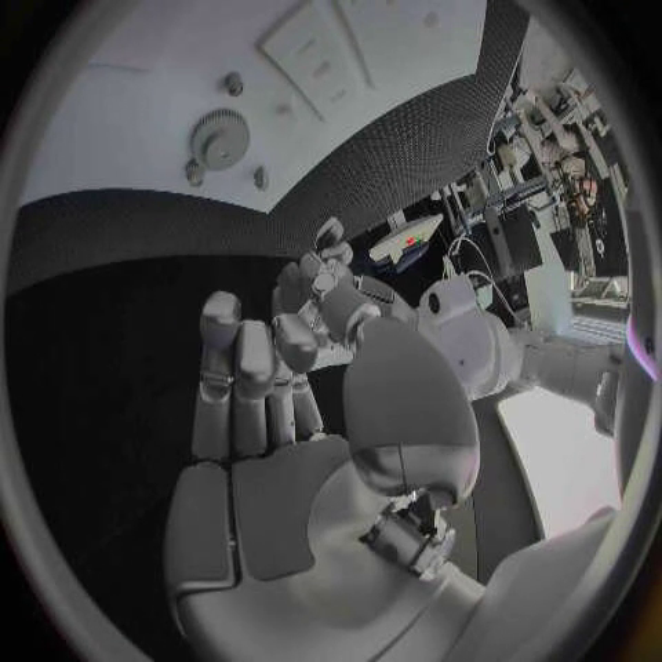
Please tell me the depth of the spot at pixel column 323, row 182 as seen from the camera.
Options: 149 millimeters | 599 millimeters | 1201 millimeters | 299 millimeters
299 millimeters

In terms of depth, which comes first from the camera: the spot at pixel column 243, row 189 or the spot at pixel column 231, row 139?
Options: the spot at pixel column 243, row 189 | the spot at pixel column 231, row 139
the spot at pixel column 231, row 139

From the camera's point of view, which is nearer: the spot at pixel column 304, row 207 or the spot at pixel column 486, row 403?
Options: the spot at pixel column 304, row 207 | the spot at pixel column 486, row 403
the spot at pixel column 304, row 207

